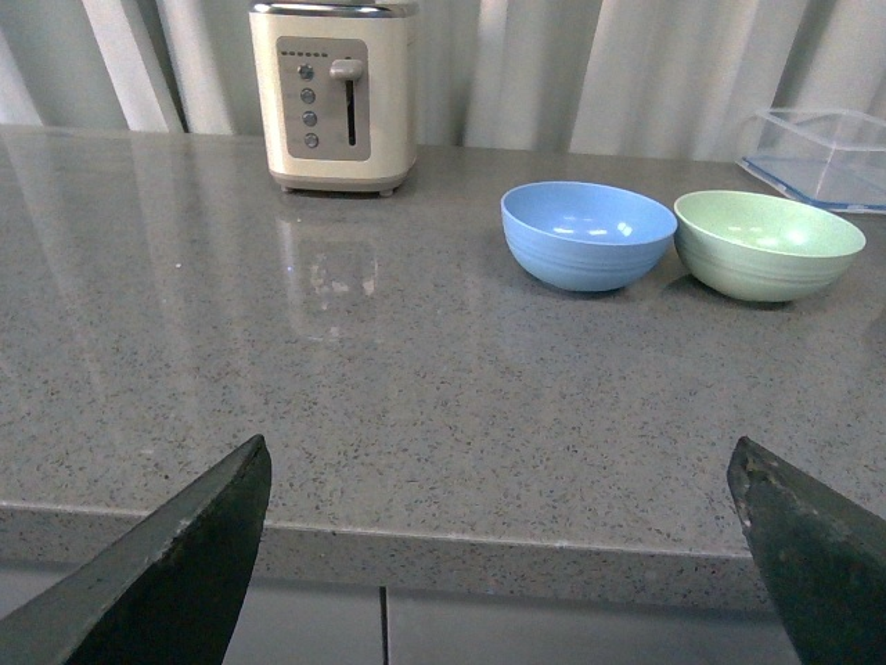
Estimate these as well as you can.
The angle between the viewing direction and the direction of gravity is 58 deg.
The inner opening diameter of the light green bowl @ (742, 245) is 128 millimetres.
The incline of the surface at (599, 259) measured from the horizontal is 76 deg.
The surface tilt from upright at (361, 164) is 0 deg.
